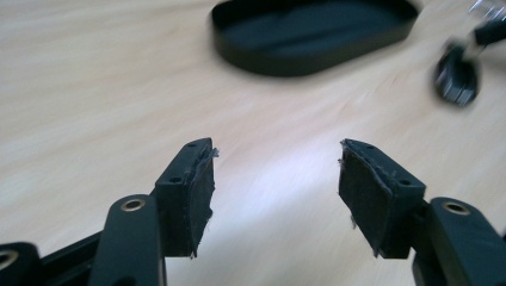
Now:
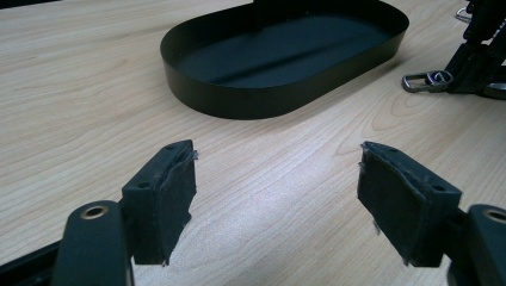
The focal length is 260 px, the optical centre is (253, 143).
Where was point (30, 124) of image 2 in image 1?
[108, 72]
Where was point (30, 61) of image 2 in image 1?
[100, 26]
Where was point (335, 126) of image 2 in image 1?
[345, 90]
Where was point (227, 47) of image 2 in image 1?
[259, 23]
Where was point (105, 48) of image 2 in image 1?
[158, 18]
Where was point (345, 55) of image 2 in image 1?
[361, 36]
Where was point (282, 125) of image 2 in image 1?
[301, 86]
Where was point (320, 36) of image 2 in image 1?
[341, 19]
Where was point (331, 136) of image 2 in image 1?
[340, 97]
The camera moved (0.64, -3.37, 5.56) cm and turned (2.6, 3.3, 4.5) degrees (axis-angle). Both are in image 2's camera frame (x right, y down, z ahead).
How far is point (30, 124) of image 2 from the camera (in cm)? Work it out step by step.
Same point in image 1: (108, 72)
Lens distortion: small
Corrected for the turn = (108, 72) rotated by (-2.6, -3.3, -4.5) degrees = (85, 95)
Disparity in x = 85 - 30 = 55 px
Pixels from centre = 85 - 253 = -168 px
Depth = (focal length * move right - pixels from centre * move ahead) / disparity = (260 * 0.64 - (-168) * 5.56) / 55 = (166.4 - (-934.08)) / 55 = 1100.48 / 55 = 20.0 cm
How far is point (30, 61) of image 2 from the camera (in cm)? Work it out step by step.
Same point in image 1: (100, 26)
Lens distortion: small
Corrected for the turn = (100, 26) rotated by (-2.6, -3.3, -4.5) degrees = (74, 49)
Disparity in x = 74 - 30 = 44 px
Pixels from centre = 74 - 253 = -179 px
Depth = (focal length * move right - pixels from centre * move ahead) / disparity = (260 * 0.64 - (-179) * 5.56) / 44 = (166.4 - (-995.24)) / 44 = 1161.64 / 44 = 26.4 cm
